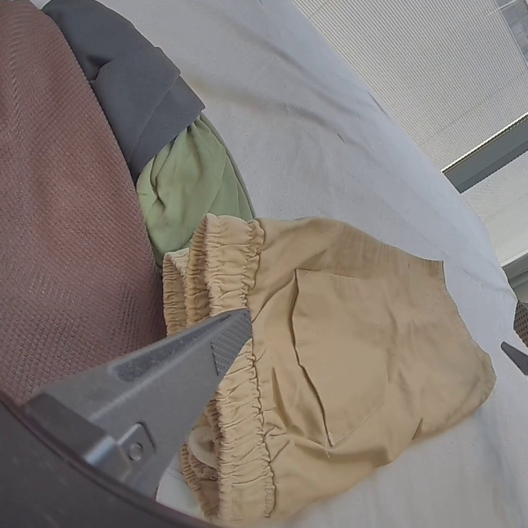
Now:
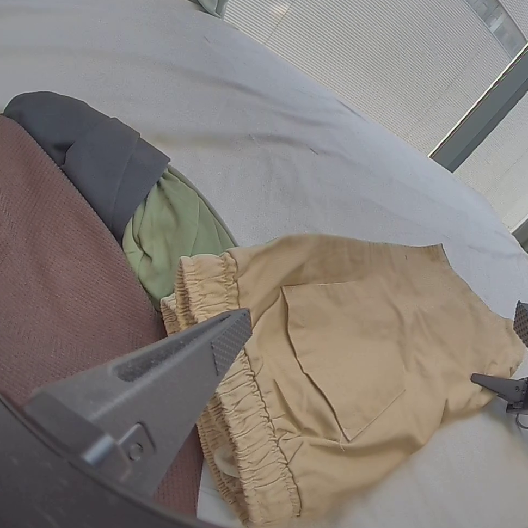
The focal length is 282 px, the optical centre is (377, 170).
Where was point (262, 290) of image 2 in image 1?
[281, 269]
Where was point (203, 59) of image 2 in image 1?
[253, 18]
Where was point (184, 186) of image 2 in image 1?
[214, 139]
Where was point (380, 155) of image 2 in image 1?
[399, 159]
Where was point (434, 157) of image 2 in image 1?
[446, 174]
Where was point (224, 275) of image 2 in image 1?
[249, 244]
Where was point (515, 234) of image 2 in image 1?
[505, 269]
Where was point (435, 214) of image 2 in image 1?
[439, 230]
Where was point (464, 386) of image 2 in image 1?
[439, 408]
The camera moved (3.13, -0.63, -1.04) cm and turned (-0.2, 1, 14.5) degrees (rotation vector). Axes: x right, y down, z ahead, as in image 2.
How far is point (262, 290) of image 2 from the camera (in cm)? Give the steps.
Match in image 1: (281, 269)
Lens distortion: too large to triangulate
Depth by eye ~ 16.9 cm
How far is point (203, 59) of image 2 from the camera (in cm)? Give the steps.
Match in image 1: (253, 18)
Lens distortion: too large to triangulate
Depth by eye ~ 49.1 cm
